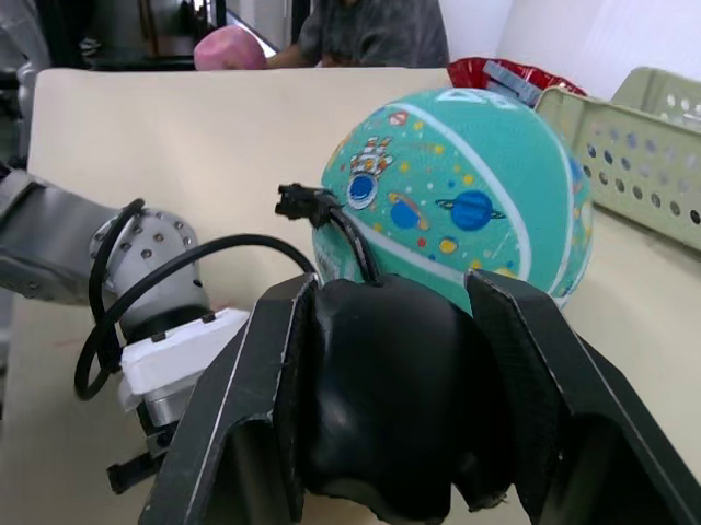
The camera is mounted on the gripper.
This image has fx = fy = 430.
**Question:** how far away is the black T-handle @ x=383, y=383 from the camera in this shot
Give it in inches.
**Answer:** From the viewpoint of this photo, the black T-handle @ x=383, y=383 is 2.7 inches away.

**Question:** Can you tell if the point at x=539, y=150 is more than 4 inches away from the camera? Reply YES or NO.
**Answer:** YES

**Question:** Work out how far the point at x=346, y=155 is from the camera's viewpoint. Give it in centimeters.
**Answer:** In camera coordinates, the point at x=346, y=155 has a depth of 25.0 centimeters.

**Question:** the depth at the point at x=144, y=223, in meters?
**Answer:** Relative to the camera, the point at x=144, y=223 sits at a depth of 0.237 meters.

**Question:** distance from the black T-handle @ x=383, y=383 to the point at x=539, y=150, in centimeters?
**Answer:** Between the black T-handle @ x=383, y=383 and the point at x=539, y=150, the distance is 19.2 centimeters.

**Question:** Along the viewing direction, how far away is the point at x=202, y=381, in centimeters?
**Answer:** Measured from the camera, the point at x=202, y=381 is 6.3 centimeters away.

